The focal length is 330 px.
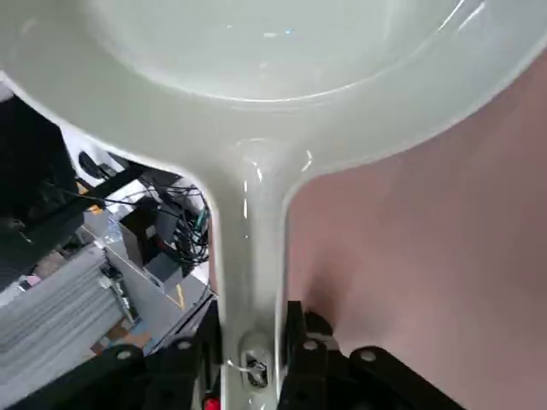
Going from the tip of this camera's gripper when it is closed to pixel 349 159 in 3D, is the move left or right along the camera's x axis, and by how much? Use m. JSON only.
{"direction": "right", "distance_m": 0.035}

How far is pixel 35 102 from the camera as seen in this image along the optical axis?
0.366 ft

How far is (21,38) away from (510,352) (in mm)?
705

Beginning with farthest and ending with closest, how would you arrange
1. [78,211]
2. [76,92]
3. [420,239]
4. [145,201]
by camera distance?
[145,201]
[78,211]
[420,239]
[76,92]

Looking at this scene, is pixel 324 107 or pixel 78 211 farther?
pixel 78 211

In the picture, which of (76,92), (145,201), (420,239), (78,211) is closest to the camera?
(76,92)

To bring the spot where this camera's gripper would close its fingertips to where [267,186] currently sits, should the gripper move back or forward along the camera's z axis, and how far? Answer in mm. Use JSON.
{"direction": "back", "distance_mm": 22}

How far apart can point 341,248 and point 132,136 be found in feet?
1.82

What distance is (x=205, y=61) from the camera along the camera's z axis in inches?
6.01

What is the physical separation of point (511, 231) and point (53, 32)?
49.6 centimetres

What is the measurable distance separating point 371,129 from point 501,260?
0.44 metres

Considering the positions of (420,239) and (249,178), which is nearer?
(249,178)

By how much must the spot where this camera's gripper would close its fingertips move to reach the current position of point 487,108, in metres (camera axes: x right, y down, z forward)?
(0.238, -0.160, 0.200)

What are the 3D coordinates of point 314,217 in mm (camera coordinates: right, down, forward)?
(74, 15, 634)

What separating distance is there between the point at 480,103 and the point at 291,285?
0.77 metres

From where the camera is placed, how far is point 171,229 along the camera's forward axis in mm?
920

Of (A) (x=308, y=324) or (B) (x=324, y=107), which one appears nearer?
(B) (x=324, y=107)

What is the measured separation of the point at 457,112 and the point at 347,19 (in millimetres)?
65

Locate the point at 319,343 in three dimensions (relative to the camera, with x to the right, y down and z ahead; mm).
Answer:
(14, 44, 107)

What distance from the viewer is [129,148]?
0.12 metres

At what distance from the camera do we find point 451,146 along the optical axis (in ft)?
1.32

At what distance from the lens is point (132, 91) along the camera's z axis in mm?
144

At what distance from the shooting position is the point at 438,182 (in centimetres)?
44.2

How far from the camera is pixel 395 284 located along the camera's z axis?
0.61 meters

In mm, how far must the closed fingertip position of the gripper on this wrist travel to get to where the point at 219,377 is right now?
36

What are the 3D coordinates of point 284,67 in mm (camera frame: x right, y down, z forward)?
(4, -65, 151)

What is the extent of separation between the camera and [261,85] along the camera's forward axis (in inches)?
6.10
